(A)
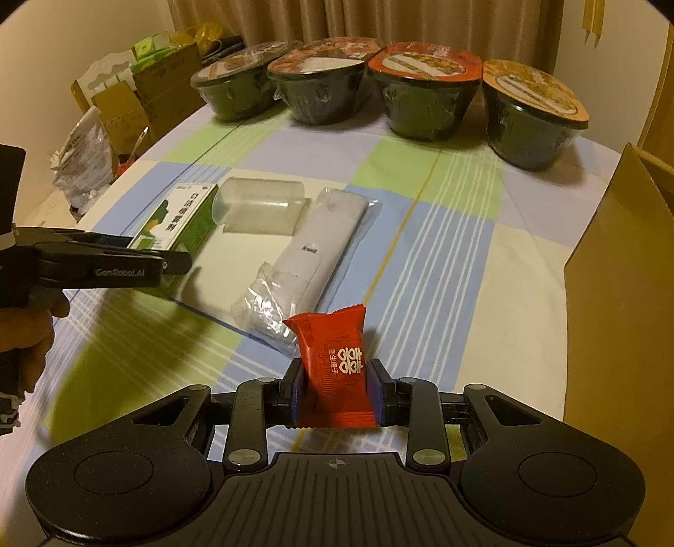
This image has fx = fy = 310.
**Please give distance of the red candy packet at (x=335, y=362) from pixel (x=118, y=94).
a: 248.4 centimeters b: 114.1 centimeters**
b: 114.1 centimeters

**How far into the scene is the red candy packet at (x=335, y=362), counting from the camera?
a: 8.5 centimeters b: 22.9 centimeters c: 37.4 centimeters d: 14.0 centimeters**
d: 14.0 centimeters

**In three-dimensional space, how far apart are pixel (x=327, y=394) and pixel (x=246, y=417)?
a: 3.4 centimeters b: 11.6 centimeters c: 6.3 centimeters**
c: 6.3 centimeters

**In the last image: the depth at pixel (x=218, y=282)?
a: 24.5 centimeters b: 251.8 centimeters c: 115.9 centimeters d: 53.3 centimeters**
a: 24.5 centimeters

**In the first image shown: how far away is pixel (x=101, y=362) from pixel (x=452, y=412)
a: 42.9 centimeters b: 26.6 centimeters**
b: 26.6 centimeters

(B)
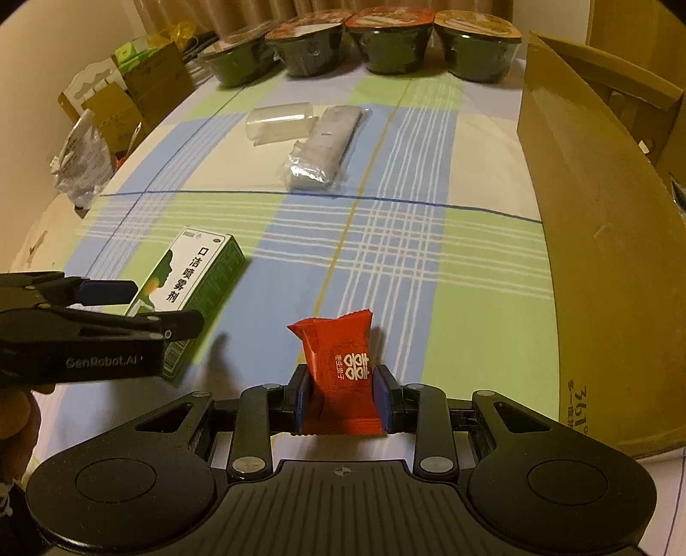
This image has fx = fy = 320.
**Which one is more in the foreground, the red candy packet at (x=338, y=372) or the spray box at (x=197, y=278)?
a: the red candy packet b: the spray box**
a: the red candy packet

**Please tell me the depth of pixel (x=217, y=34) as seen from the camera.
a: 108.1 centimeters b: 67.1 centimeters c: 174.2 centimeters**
a: 108.1 centimeters

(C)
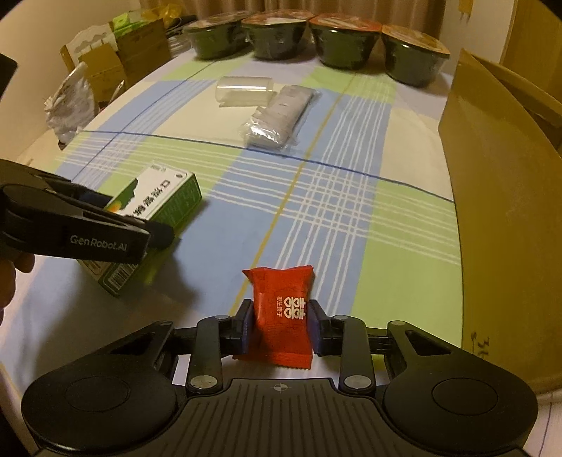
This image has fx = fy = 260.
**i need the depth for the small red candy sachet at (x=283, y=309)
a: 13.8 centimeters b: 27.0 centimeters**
a: 13.8 centimeters

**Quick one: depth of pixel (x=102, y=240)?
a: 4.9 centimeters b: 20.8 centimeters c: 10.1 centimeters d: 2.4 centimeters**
c: 10.1 centimeters

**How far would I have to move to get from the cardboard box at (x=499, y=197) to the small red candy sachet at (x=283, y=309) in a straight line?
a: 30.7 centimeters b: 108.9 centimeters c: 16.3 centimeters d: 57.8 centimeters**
c: 16.3 centimeters

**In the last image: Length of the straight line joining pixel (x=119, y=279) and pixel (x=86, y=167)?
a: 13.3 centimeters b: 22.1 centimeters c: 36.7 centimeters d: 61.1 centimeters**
b: 22.1 centimeters

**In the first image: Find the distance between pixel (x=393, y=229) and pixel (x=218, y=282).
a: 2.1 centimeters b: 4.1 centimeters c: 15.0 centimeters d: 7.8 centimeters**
c: 15.0 centimeters

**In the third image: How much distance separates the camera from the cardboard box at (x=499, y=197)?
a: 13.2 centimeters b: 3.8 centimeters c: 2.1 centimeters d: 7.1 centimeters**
a: 13.2 centimeters

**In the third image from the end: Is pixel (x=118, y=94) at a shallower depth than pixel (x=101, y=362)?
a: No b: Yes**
a: No

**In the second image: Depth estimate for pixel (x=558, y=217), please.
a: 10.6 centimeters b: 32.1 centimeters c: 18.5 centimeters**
c: 18.5 centimeters

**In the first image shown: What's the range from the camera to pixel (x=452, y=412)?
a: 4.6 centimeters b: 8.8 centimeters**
b: 8.8 centimeters

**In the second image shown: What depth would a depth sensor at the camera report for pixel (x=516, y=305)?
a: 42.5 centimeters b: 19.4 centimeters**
b: 19.4 centimeters

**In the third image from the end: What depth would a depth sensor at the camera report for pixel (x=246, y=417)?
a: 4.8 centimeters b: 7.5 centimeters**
b: 7.5 centimeters

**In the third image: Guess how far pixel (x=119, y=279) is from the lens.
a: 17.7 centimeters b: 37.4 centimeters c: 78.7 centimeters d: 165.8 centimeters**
a: 17.7 centimeters

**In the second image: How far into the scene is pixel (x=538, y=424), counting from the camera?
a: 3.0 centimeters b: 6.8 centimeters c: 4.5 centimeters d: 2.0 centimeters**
b: 6.8 centimeters

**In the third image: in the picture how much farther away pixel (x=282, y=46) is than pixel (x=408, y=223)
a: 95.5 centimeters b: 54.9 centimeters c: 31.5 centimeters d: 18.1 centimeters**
d: 18.1 centimeters

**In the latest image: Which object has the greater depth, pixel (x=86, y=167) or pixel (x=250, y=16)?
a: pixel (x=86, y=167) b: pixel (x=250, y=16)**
b: pixel (x=250, y=16)

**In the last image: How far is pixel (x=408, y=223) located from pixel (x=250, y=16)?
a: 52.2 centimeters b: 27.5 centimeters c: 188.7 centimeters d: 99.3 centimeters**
a: 52.2 centimeters

